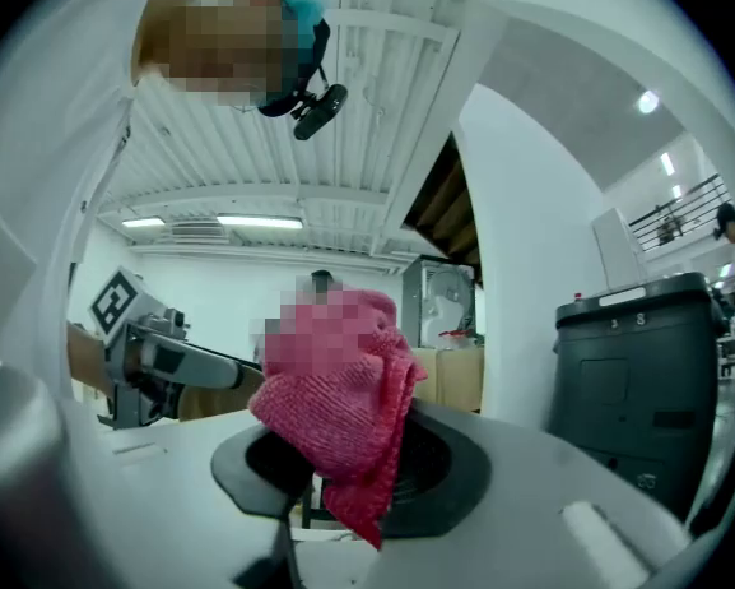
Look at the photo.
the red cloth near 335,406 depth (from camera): 0.07 m
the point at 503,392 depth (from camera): 0.60 m
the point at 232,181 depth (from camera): 1.94 m
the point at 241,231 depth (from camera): 3.06 m
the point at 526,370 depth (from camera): 0.64 m
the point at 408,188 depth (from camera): 1.76 m
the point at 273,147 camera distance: 1.55 m
